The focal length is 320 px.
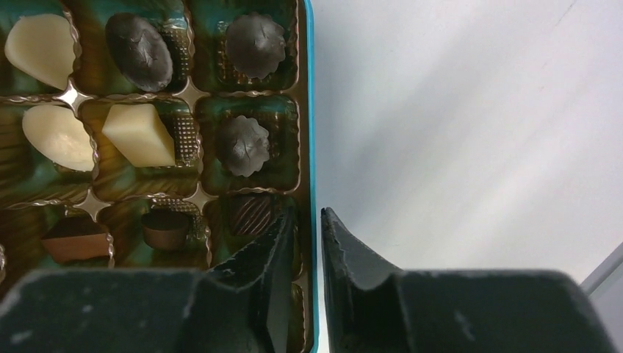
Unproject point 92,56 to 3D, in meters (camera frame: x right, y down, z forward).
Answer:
(-0.090, -0.051, 0.131)

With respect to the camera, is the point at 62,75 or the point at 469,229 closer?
the point at 62,75

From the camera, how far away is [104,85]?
0.445ft

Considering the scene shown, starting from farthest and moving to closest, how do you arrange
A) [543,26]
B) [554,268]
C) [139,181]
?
[554,268], [543,26], [139,181]

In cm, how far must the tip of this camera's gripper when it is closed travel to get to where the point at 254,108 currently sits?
5.7

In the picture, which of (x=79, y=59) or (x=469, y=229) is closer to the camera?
(x=79, y=59)

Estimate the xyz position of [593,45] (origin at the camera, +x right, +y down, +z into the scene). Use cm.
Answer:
(18.4, -8.5, 20.5)

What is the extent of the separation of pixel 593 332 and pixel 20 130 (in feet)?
0.64

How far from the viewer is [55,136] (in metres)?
0.14

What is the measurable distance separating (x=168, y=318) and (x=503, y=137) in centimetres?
23.0

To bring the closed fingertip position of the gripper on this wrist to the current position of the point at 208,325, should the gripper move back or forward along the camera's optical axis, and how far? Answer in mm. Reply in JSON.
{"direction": "back", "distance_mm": 114}

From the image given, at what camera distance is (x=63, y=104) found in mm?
136

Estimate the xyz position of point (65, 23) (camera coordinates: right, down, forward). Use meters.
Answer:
(-0.103, -0.064, 0.132)

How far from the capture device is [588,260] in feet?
0.80

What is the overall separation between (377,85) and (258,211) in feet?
0.33

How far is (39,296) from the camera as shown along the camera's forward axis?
0.03 meters

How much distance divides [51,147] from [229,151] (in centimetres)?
7.7

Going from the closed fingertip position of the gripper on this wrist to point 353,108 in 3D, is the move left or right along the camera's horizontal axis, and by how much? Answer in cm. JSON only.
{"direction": "right", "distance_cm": 2.7}

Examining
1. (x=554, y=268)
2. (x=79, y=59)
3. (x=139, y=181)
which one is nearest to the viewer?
(x=79, y=59)

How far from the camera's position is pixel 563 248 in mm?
237

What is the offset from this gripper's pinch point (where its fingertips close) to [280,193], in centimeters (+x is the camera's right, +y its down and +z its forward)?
(-1.3, -0.9, 0.4)

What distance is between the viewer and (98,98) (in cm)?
13.2

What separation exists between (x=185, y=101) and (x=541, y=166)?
9.10 inches

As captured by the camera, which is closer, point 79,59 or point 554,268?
point 79,59

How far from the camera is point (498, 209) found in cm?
22.0

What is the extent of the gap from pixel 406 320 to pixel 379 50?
178 mm

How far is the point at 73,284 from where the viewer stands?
0.111ft
